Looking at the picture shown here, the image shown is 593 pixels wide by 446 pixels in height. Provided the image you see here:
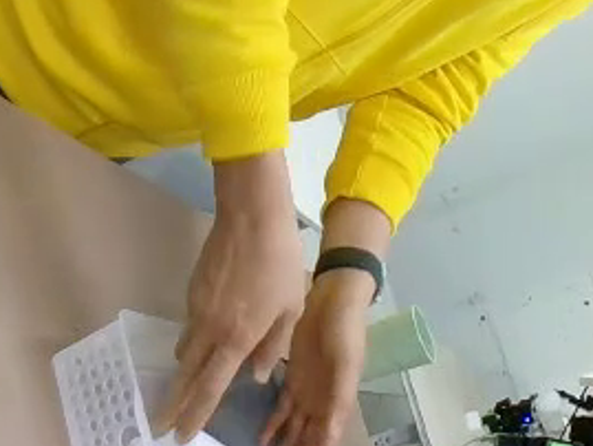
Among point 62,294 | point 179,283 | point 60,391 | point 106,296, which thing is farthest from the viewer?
point 179,283

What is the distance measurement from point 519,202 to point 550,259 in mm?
273

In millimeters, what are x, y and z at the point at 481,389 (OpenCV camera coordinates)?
(611, 555, 2572)

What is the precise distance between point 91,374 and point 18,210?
0.15 metres

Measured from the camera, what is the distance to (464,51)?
79.0 centimetres

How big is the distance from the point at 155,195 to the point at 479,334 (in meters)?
2.23

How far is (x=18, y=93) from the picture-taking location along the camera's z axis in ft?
2.48

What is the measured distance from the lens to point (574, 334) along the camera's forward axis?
274.0 cm

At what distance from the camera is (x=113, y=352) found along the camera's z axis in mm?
556

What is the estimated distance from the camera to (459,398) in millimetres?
2153

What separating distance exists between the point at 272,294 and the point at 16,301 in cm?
19.6

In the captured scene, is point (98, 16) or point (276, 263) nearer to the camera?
point (276, 263)

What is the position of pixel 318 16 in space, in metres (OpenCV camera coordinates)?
(0.017, -0.181, 0.686)

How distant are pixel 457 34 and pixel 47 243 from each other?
42.3 centimetres

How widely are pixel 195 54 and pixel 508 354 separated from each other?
250.2cm

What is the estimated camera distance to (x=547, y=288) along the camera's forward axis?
284.9cm

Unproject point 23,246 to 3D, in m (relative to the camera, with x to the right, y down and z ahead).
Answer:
(-0.213, 0.017, 0.597)

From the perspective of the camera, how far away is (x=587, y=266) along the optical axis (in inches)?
111.09

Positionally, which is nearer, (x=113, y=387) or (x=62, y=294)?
(x=113, y=387)

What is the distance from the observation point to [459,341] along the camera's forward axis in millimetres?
2893

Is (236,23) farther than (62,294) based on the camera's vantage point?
No

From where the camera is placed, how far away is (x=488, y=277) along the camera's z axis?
295.2 cm

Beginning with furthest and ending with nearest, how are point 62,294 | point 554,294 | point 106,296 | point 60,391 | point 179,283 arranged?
point 554,294
point 179,283
point 106,296
point 62,294
point 60,391
